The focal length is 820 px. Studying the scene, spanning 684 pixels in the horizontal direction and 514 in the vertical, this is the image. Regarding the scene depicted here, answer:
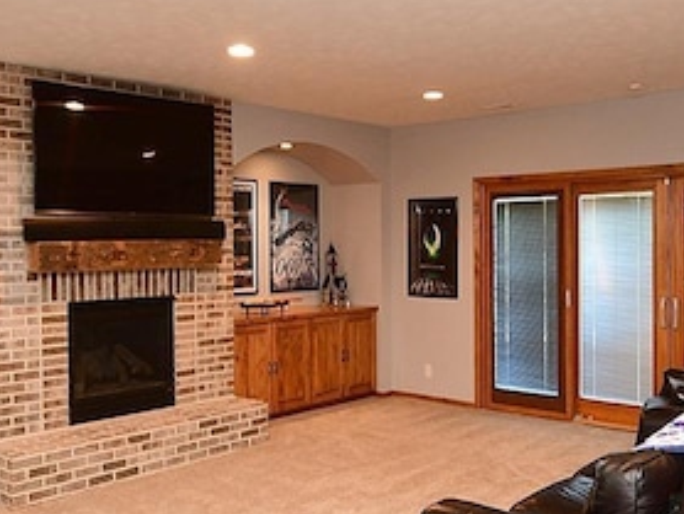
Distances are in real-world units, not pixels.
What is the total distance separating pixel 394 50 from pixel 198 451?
2.95 m

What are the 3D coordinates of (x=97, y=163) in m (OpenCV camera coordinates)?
(-1.59, -0.60, 5.42)

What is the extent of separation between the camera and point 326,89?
592 centimetres

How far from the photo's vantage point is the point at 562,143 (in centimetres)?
670

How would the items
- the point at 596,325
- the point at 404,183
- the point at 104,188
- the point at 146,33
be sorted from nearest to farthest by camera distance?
the point at 146,33 → the point at 104,188 → the point at 596,325 → the point at 404,183

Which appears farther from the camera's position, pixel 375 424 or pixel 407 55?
pixel 375 424

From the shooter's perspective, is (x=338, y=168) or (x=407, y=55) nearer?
(x=407, y=55)

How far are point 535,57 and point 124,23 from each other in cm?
236

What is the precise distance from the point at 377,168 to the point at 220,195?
1969mm

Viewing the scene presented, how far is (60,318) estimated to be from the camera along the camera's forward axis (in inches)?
210

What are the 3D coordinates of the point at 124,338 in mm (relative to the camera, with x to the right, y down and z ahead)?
(-1516, 575, 5722)

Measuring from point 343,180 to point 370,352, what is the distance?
1713mm

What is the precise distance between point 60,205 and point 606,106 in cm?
411

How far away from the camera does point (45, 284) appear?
5.26 m

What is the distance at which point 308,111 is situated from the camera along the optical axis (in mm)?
6883

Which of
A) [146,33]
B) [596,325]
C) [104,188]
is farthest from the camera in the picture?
[596,325]

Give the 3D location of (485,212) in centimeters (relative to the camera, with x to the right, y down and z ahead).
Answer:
(127, -38, 722)

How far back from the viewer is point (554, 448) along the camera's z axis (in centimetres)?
580

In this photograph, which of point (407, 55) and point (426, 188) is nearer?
point (407, 55)

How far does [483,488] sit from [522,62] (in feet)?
8.51

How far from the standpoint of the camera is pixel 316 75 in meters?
5.41

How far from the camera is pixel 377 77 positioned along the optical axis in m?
5.49

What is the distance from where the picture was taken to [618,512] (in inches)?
88.2
